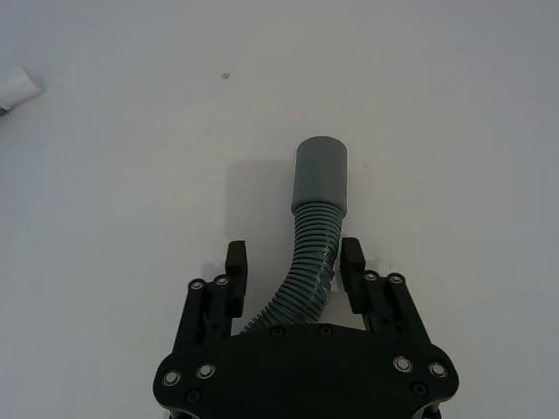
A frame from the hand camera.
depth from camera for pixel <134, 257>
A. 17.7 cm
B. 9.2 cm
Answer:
A
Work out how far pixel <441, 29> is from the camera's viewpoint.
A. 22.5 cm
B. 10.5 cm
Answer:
A
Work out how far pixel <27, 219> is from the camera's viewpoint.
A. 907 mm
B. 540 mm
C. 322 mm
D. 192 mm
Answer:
D
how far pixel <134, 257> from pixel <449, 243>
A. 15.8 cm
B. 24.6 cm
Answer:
A
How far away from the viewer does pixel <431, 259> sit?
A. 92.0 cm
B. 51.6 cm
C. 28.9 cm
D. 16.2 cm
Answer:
D
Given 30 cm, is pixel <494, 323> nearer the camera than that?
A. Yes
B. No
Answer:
A
